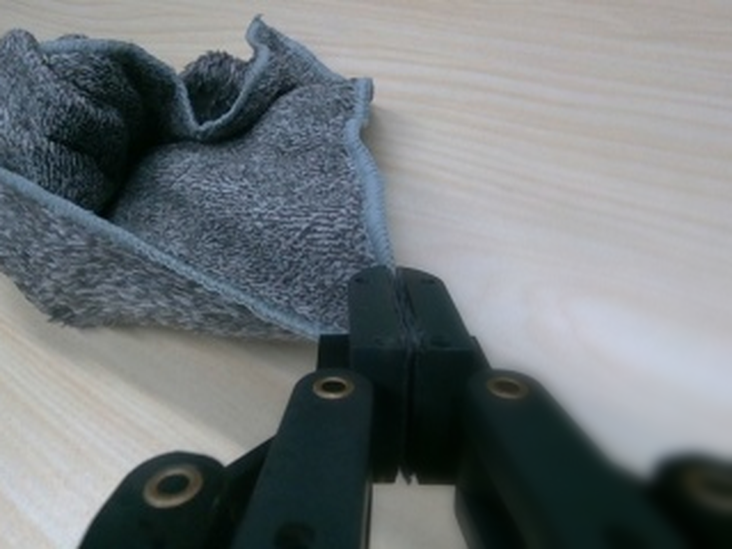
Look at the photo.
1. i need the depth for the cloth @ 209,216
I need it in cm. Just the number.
18.1
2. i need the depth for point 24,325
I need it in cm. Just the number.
20.8
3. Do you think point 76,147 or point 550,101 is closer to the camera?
point 76,147
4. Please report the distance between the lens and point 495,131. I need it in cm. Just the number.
22.3
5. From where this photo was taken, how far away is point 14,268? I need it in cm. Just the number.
18.4
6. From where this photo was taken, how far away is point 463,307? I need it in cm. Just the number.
17.8
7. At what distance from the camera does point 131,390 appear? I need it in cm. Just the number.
18.1
